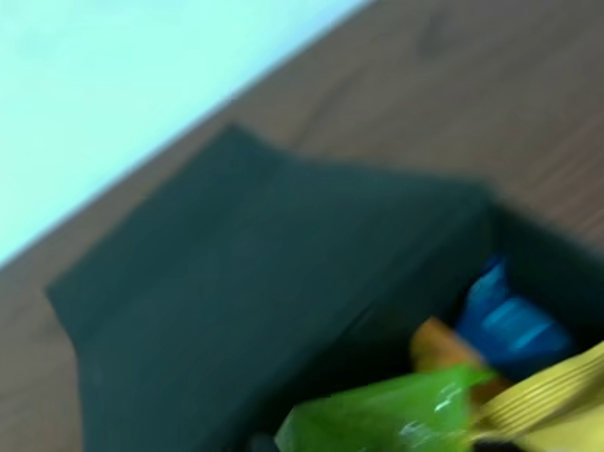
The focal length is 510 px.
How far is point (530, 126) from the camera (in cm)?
28.9
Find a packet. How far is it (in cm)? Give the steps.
Pixel: (519, 339)
Opposite edges: (480, 352), (534, 304)
Span in pixels = √((534 - 480)² + (352 - 304)²) = 72 px
Real span ≈ 2.9 cm
Distance from the camera = focal length · real span / span in pixels = 510 · 2.9 / 72 = 20.5 cm
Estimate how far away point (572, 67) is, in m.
0.30
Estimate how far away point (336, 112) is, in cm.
36.0
